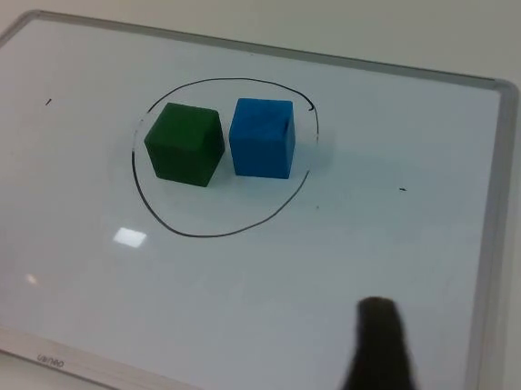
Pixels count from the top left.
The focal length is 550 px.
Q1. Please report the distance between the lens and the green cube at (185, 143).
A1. 458 mm

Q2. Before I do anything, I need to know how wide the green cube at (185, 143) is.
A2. 72 mm

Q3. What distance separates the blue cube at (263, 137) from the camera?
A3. 453 mm

